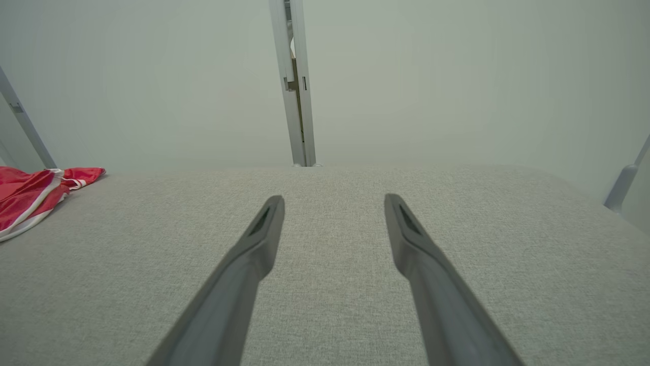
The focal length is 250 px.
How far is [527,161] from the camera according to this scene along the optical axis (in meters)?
0.72

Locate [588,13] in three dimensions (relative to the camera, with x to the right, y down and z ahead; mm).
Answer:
(615, -392, 539)

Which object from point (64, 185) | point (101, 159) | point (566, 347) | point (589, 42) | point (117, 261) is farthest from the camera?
point (101, 159)

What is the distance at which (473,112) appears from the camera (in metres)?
0.68

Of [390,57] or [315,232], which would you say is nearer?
[315,232]

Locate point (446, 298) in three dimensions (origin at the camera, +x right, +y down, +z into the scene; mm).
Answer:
(32, 31, 65)

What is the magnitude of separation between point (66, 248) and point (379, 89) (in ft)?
2.29

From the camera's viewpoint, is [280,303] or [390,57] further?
[390,57]

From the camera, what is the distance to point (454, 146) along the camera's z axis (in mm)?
731

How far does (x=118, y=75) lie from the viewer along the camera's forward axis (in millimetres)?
748

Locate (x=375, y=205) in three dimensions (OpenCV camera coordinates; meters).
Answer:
(0.071, 0.034, 0.349)

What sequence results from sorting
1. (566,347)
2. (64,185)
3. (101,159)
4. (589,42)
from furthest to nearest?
(101,159), (589,42), (64,185), (566,347)

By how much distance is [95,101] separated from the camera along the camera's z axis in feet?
2.62

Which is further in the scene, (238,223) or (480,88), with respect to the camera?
(480,88)

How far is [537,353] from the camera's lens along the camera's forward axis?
181 mm

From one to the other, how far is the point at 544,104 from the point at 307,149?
26.04 inches

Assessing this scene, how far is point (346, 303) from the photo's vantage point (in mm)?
224

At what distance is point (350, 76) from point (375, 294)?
1.940 feet

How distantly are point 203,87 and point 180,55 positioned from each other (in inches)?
3.93

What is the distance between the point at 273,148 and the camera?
80.7 centimetres

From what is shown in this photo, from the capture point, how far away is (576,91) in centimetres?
61.9

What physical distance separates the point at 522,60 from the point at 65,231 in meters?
0.98

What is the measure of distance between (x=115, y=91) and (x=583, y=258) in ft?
3.73
